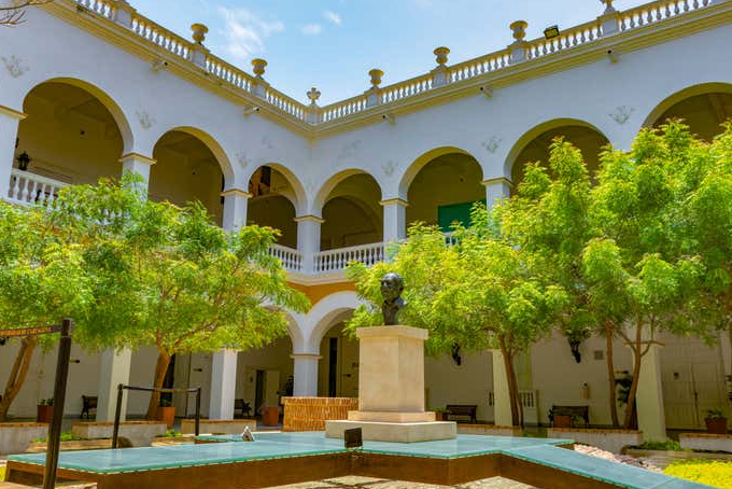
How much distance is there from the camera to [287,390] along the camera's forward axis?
22419 mm

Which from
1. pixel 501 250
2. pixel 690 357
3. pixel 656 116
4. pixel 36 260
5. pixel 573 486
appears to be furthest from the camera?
pixel 690 357

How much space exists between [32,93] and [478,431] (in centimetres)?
1337

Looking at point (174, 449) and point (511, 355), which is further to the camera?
point (511, 355)

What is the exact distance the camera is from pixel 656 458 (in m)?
9.23

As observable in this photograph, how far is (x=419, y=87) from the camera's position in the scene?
1720 cm

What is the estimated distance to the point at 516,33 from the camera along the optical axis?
15.8 meters

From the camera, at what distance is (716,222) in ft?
29.6

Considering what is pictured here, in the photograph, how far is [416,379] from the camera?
7.32 m

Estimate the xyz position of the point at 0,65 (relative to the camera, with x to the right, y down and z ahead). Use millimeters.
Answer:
(-6816, -3342, 11948)

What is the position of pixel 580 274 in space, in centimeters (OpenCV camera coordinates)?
(354, 49, 1082)

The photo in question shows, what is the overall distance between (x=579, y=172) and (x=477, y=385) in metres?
10.2

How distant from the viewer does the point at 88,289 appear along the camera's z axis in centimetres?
863

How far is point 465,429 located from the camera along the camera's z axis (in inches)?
468

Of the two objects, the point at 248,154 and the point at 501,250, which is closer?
the point at 501,250

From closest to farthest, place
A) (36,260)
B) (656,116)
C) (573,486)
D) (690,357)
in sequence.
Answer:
(573,486) < (36,260) < (656,116) < (690,357)

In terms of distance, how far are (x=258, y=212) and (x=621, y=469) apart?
1877 cm

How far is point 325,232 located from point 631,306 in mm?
14866

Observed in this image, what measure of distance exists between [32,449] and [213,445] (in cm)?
440

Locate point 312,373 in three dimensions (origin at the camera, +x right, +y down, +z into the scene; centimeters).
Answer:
(-140, 337, 1713)

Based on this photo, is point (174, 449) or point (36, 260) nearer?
point (174, 449)

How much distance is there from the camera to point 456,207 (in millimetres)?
17942

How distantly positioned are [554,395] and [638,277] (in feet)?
31.0
